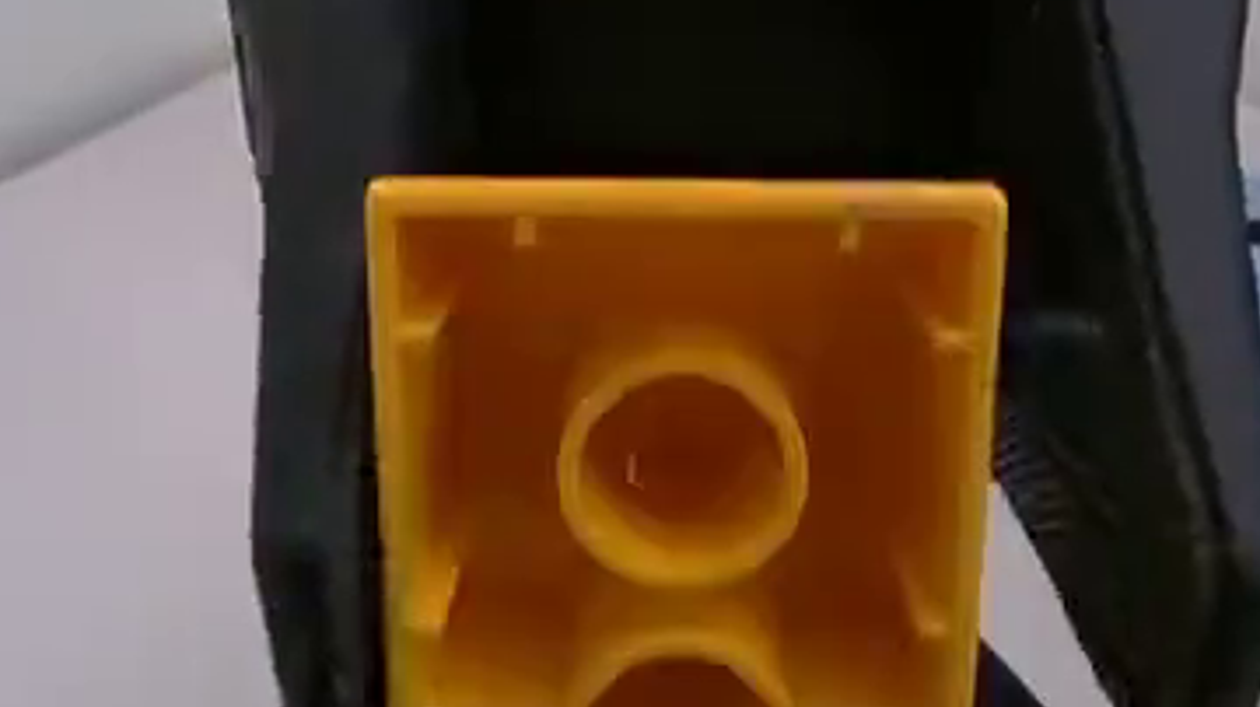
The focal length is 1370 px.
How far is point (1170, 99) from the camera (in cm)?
9.1
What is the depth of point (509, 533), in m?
0.078
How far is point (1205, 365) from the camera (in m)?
0.076
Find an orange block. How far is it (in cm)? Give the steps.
Pixel: (687, 628)
Opposite edges: (386, 610), (978, 610)
Size in the image = 978 - 386 = 592 px
Real size ≈ 3.1 cm
Depth = focal length · real size / size in the image = 1370 · 3.1 / 592 = 7.2 cm
